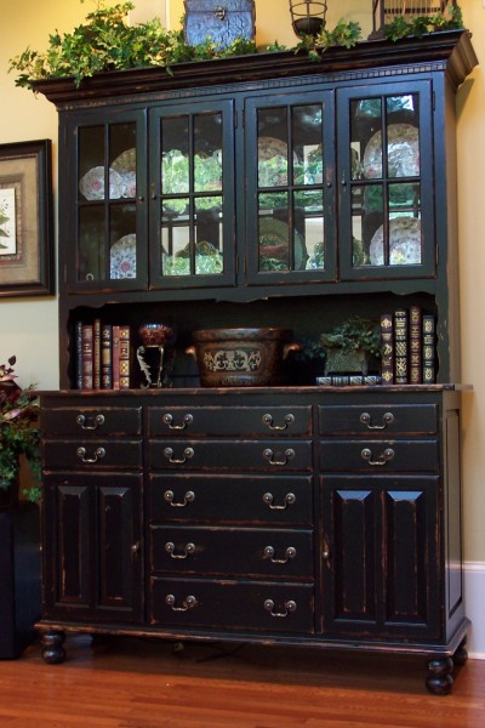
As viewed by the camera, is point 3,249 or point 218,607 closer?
point 218,607

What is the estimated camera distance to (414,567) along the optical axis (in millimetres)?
2977

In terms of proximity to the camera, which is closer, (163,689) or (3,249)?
(163,689)

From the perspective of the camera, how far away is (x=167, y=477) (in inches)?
127

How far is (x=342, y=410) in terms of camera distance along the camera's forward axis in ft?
10.0

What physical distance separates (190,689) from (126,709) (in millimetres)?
244

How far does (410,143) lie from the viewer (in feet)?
10.4

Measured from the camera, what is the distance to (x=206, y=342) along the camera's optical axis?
3.33 m

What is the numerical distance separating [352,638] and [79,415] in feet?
3.74

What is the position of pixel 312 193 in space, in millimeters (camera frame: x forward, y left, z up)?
(3250, -227, 554)

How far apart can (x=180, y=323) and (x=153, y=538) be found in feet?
2.85

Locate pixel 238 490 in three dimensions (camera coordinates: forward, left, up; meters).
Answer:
(3.14, 0.01, -0.40)

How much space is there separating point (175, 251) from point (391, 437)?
0.99 m

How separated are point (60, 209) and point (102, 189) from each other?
0.56 feet

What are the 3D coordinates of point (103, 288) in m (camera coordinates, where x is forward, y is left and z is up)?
(3.46, 0.48, 0.26)

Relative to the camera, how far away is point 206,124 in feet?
11.0

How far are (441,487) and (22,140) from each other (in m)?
2.18

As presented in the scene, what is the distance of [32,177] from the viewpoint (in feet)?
12.9

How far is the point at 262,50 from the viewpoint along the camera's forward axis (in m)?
3.60

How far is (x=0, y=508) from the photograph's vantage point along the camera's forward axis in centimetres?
353
